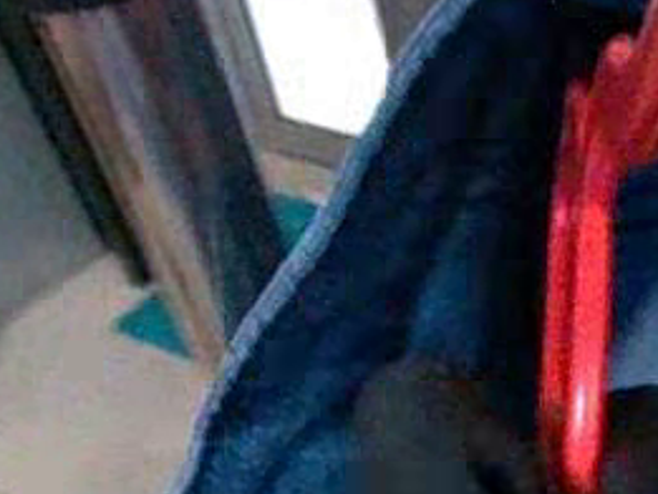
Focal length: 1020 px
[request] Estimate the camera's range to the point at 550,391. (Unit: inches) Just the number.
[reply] 3.1
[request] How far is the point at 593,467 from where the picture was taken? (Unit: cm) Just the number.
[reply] 7.3
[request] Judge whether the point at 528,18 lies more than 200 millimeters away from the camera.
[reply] no
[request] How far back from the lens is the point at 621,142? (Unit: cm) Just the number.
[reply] 7.7
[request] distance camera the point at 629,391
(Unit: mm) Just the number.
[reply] 80
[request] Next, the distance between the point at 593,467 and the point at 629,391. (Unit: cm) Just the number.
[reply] 0.9
